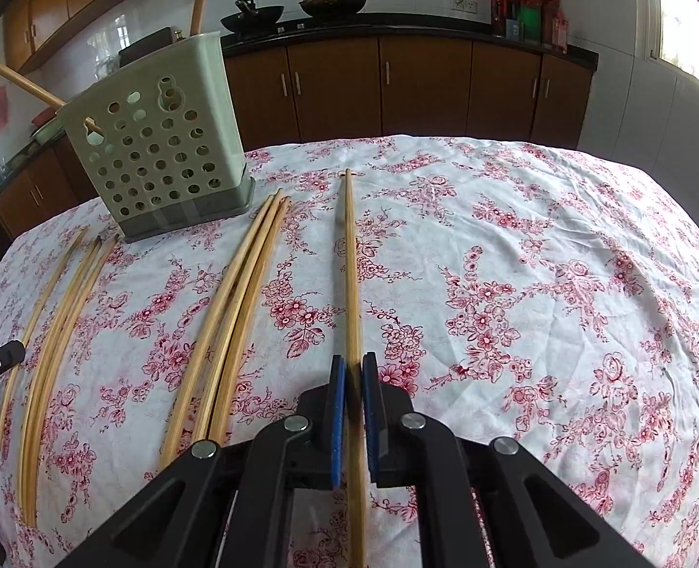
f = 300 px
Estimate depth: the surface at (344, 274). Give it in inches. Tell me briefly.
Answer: The surface at (344, 274) lies at roughly 6.6 in from the camera.
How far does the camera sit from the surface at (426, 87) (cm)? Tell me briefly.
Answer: The camera sees the surface at (426, 87) at a depth of 106.5 cm.
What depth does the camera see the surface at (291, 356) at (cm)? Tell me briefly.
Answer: Looking through the camera, the surface at (291, 356) is about 13.5 cm away.
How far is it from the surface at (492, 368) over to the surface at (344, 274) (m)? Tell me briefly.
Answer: Taking depth into account, the surface at (492, 368) and the surface at (344, 274) are 0.093 m apart.
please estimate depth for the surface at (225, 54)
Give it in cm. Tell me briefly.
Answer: In camera coordinates, the surface at (225, 54) has a depth of 88.5 cm.
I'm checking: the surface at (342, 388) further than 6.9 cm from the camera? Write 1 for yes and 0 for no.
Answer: 1
